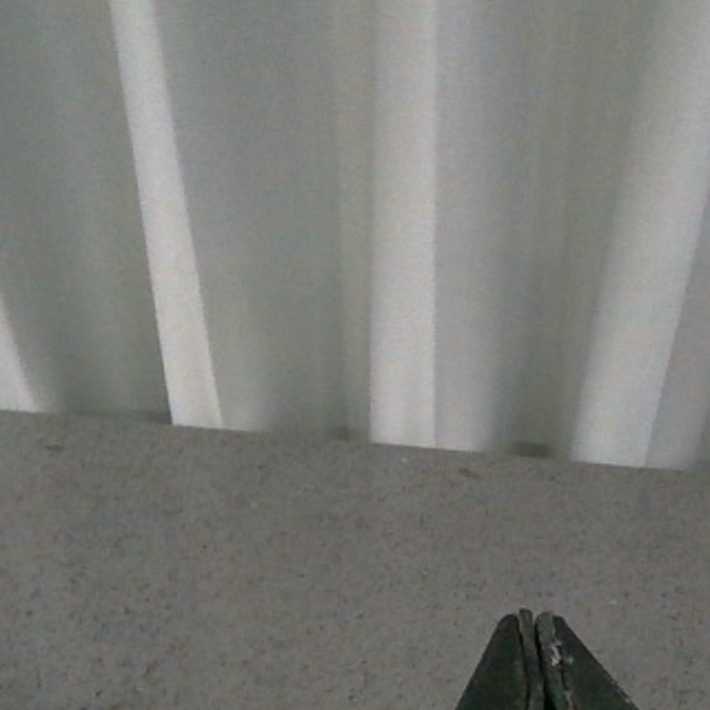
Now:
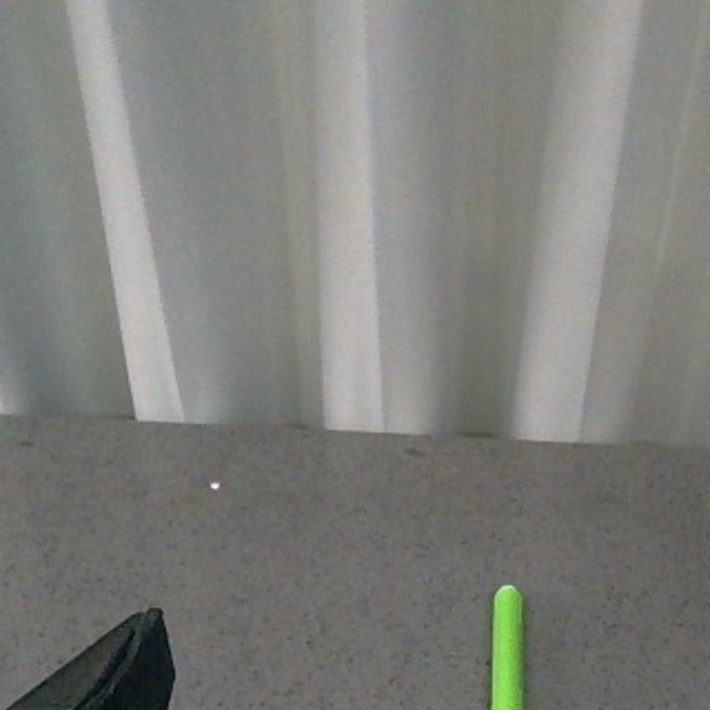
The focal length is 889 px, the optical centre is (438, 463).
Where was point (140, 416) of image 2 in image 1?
[177, 420]
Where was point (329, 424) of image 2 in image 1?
[376, 437]
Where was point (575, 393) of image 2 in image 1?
[644, 417]
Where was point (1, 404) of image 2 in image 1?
[31, 402]
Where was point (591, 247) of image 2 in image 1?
[673, 262]
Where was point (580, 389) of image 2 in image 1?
[650, 412]
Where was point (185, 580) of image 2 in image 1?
[219, 616]
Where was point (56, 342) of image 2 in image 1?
[91, 338]
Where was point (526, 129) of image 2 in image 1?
[607, 129]
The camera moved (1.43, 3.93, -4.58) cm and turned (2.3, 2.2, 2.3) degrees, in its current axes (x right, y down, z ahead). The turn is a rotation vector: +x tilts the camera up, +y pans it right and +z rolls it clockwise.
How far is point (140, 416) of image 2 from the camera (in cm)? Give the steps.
Same point in image 1: (177, 420)
Lens distortion: small
Without the rotation = (177, 420) rotated by (-2.3, -2.2, -2.3) degrees = (139, 467)
Shift in y = 467 - 416 = 51 px
Pixels from centre = 467 - 463 = 4 px
Depth = (focal length * move down - pixels from centre * move ahead) / shift = (889 * 3.93 - 4 * (-4.58)) / 51 = (3493.77 - (-18.32)) / 51 = 3512.09 / 51 = 68.9 cm
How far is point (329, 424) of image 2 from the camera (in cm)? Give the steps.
Same point in image 1: (376, 437)
Lens distortion: small
Without the rotation = (376, 437) rotated by (-2.3, -2.2, -2.3) degrees = (341, 476)
Shift in y = 476 - 424 = 52 px
Pixels from centre = 476 - 463 = 13 px
Depth = (focal length * move down - pixels from centre * move ahead) / shift = (889 * 3.93 - 13 * (-4.58)) / 52 = (3493.77 - (-59.54)) / 52 = 3553.31 / 52 = 68.3 cm
